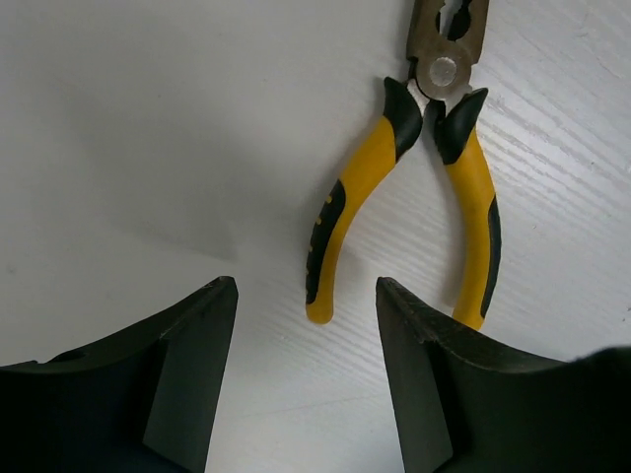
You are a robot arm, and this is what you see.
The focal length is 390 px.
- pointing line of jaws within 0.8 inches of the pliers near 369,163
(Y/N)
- N
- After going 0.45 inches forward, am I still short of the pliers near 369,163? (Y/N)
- Y
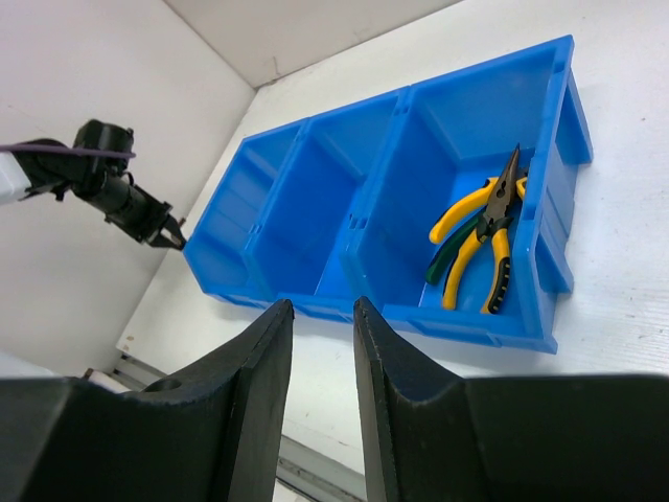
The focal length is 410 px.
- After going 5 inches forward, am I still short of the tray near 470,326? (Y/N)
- N
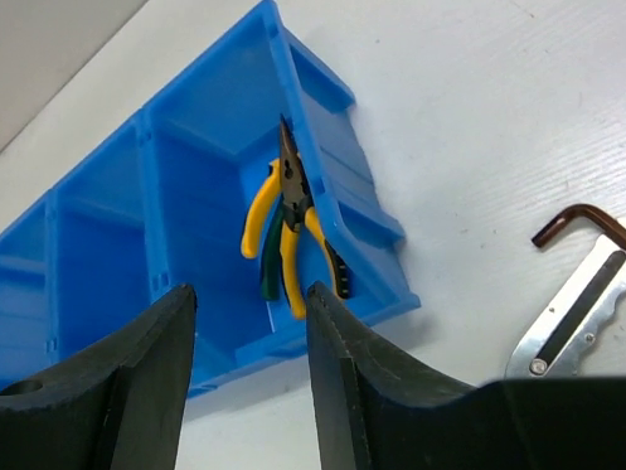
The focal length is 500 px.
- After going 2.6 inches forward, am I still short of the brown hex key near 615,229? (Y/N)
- Y
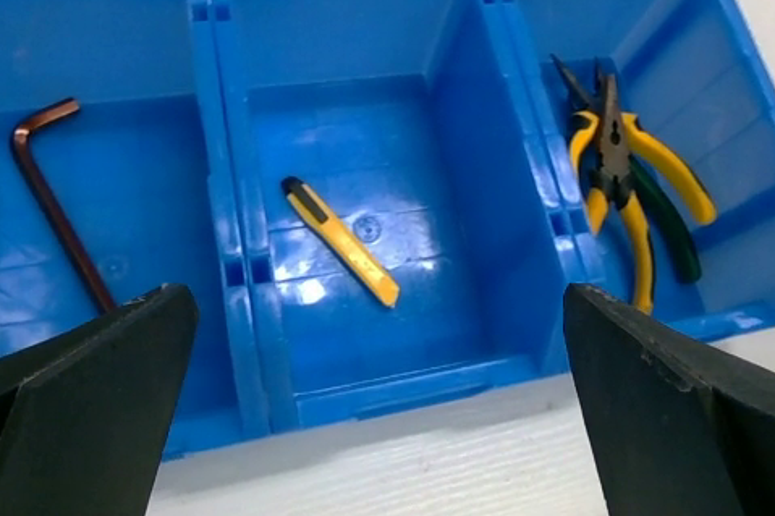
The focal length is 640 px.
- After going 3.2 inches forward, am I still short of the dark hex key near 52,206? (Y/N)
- Y
